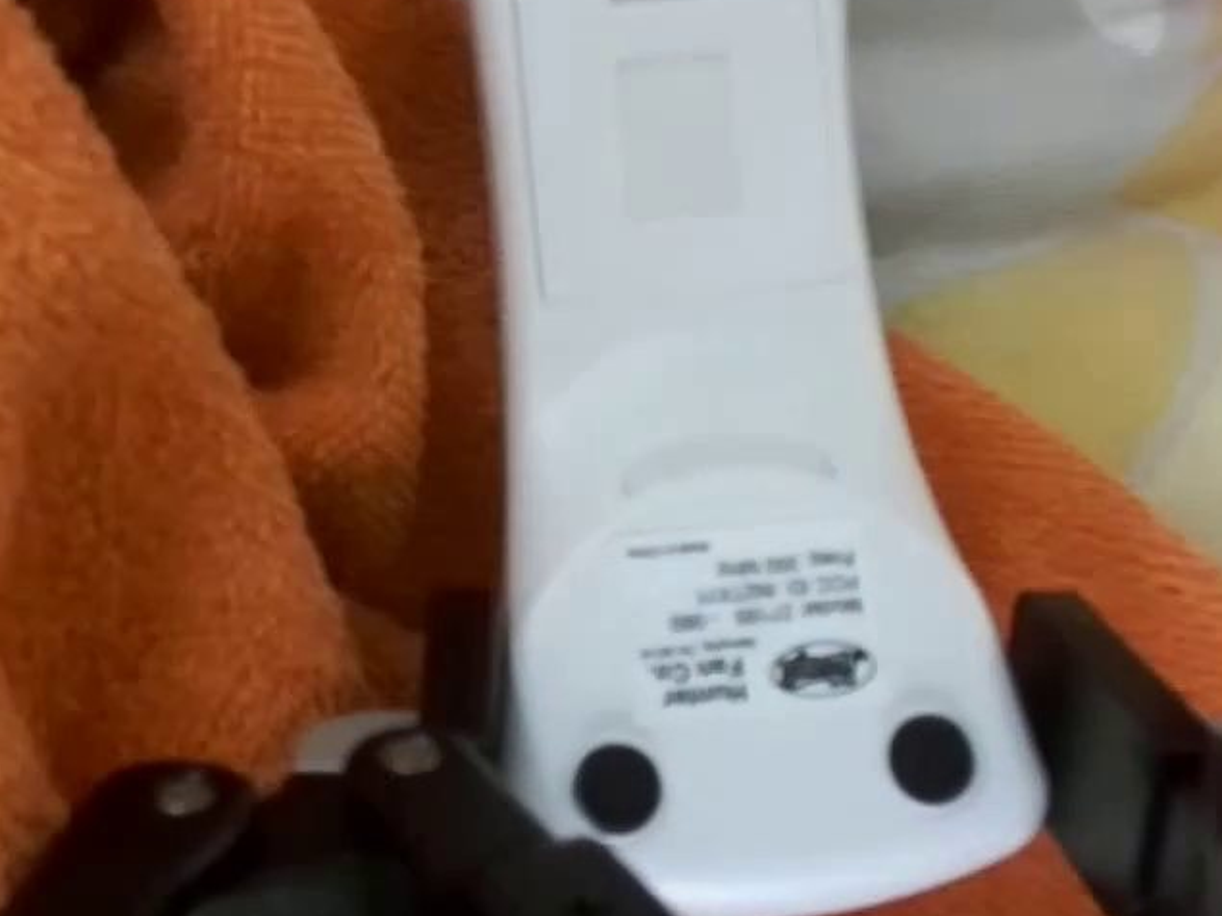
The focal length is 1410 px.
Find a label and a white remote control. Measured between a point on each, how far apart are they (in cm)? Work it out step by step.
Label: pixel (747, 599), depth ≈ 14.7 cm
White remote control: pixel (763, 724), depth ≈ 14.3 cm
Difference in the image plane ≈ 1.2 cm
Depth difference = 14.7 − 14.3 = 0.4 cm
Straight-line distance = √(difference in the image plane² + depth difference²) = √(1.2² + 0.4²) = 1.3 cm
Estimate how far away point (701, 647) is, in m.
0.14
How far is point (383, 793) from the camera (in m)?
0.12
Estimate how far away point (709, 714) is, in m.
0.14
